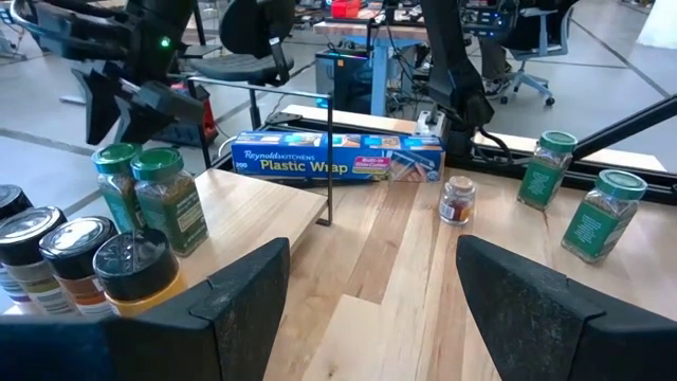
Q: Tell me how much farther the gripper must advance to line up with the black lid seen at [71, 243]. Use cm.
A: 10
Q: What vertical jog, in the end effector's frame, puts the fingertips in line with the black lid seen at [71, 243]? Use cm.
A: down by 5
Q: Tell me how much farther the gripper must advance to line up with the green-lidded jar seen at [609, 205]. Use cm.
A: 25
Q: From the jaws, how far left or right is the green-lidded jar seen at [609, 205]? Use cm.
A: right by 28
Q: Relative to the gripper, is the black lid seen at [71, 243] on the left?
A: yes
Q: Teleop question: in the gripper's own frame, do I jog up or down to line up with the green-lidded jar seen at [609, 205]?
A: down
